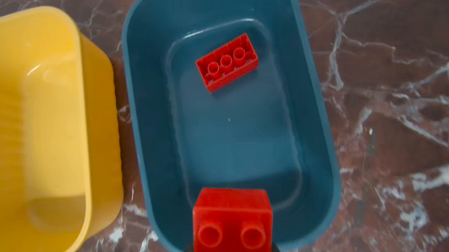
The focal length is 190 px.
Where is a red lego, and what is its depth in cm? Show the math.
Pixel: (233, 214)
Edges: (193, 248), (271, 248)
Size in pixels = 271 - 193 = 78 px
Real size ≈ 3.0 cm
Distance = focal length × real size / size in pixels = 190 × 3.0 / 78 = 7.3 cm
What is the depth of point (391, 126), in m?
0.205
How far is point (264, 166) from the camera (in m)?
0.216
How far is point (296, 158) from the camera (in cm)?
20.9
